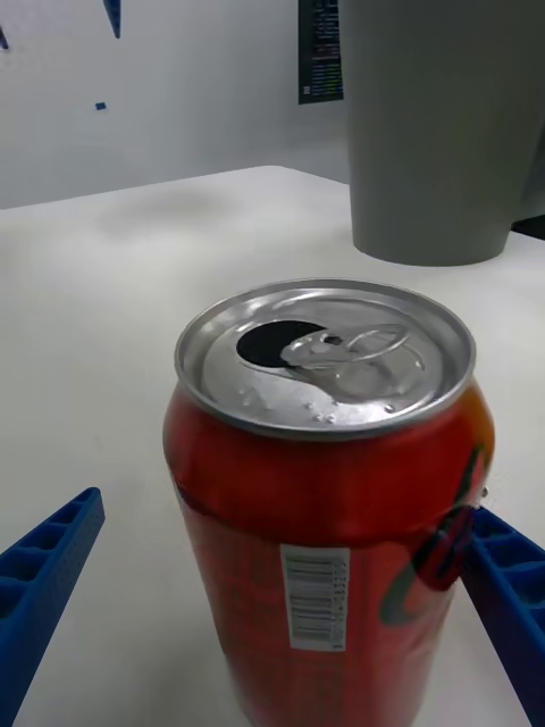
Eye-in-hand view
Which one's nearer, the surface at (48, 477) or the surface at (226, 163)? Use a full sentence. For the surface at (48, 477) versus the surface at (226, 163), closer to the camera is the surface at (48, 477).
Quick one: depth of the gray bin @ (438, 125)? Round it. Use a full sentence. In camera coordinates, the gray bin @ (438, 125) has a depth of 37 centimeters.
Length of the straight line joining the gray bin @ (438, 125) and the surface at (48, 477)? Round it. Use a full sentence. The actual distance between the gray bin @ (438, 125) and the surface at (48, 477) is close to 39 centimeters.
